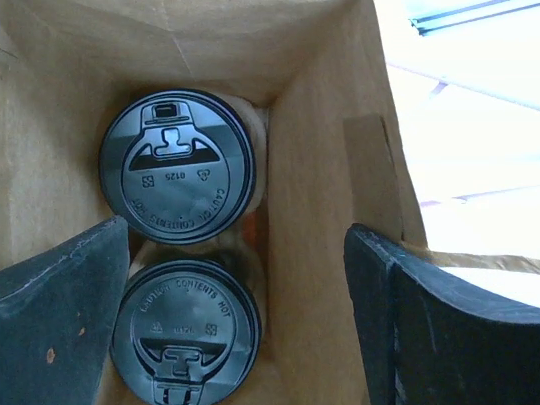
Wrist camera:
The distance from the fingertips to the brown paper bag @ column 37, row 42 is 94 mm.
